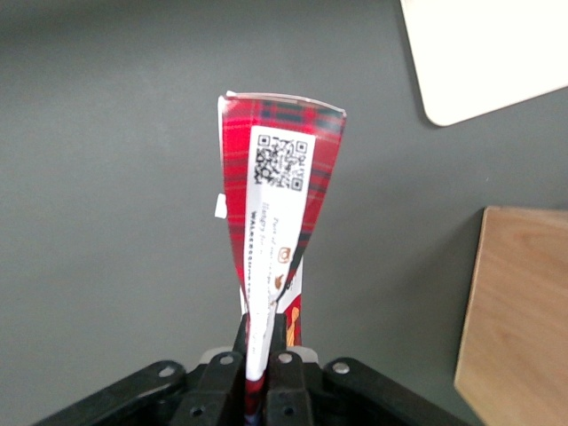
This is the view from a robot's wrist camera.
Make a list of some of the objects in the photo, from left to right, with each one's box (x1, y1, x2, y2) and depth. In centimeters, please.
white board: [401, 0, 568, 126]; 53.9 cm
wooden board: [455, 208, 568, 426]; 51.6 cm

